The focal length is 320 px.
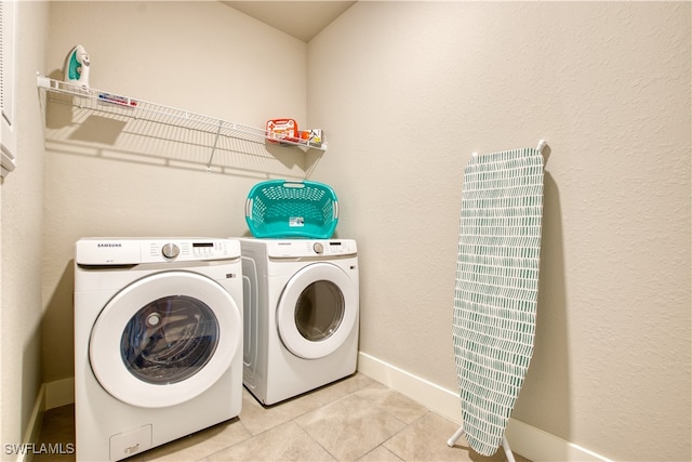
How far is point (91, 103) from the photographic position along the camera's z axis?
5.49 feet

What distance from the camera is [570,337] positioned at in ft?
3.83

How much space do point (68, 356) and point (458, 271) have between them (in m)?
2.00

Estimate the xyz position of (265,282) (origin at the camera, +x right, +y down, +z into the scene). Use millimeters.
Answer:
(-398, 256, 1560)

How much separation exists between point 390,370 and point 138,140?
6.44 ft

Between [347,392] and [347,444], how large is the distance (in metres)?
0.43

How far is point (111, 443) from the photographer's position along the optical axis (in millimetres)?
1146

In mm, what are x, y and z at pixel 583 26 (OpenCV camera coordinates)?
(871, -750, 1159)

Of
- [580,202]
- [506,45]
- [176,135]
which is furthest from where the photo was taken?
[176,135]

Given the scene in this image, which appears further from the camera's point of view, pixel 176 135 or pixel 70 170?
pixel 176 135

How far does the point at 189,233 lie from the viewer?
1.99 meters

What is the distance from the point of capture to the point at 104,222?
1.71 meters

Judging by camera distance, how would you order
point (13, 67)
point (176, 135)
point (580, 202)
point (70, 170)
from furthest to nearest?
point (176, 135) → point (70, 170) → point (580, 202) → point (13, 67)

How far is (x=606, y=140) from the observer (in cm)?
110

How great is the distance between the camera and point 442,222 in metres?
1.58

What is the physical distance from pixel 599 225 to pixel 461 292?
0.56 m

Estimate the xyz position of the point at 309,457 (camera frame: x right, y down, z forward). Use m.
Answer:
(-0.14, 0.89, 1.24)

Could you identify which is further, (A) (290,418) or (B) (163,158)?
(B) (163,158)

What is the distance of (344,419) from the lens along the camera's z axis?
1492 millimetres

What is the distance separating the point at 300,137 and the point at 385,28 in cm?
88

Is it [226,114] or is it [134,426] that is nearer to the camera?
[134,426]

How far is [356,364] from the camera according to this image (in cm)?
198

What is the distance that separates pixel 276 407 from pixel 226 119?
1.78 meters
